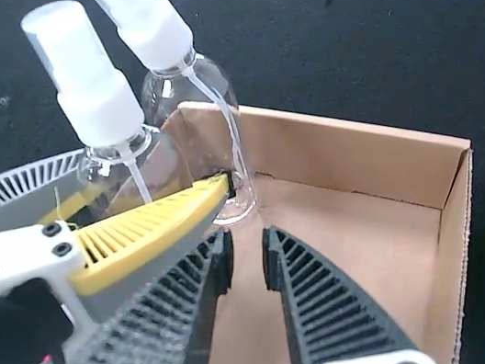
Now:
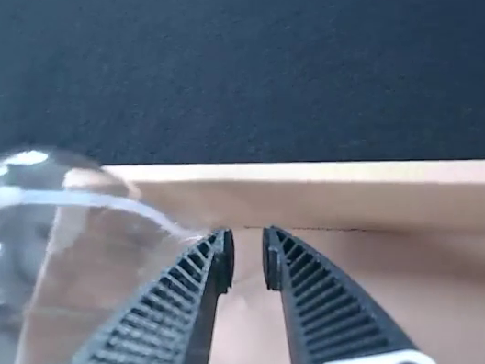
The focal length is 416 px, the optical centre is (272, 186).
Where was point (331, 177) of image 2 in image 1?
[346, 125]
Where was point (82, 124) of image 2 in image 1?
hidden
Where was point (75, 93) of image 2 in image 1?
hidden
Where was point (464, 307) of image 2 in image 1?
[406, 242]
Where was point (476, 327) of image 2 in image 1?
[411, 254]
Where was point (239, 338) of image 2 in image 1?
[250, 239]
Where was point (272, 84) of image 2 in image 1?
[309, 101]
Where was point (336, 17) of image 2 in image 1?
[361, 74]
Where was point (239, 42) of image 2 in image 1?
[292, 74]
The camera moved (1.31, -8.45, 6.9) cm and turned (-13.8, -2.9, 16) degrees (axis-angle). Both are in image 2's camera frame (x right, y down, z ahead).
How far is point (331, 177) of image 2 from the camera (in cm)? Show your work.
Match in image 1: (346, 125)
Lens distortion: small
With the camera's turn undone = (346, 125) rotated by (13.8, 2.9, -16) degrees = (338, -6)
Shift in y = -6 - 177 = -183 px
Pixels from centre = -6 - 186 = -192 px
Depth = (focal length * move down - pixels from centre * move ahead) / shift = (416 * (-8.45) - (-192) * 6.9) / (-183) = (-3515.2 - (-1324.8)) / (-183) = -2190.4 / (-183) = 12.0 cm
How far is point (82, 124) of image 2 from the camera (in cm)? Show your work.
Match in image 1: hidden, so can't triangulate
Depth by eye ≈ 23.0 cm
